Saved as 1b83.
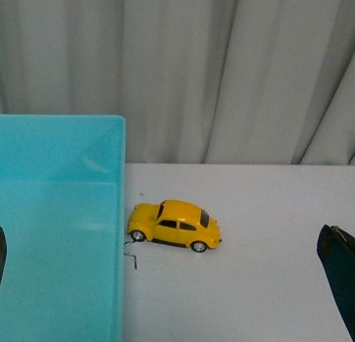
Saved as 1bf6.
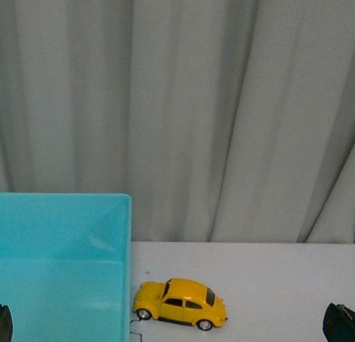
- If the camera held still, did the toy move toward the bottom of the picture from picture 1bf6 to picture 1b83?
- no
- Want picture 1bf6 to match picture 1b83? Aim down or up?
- down
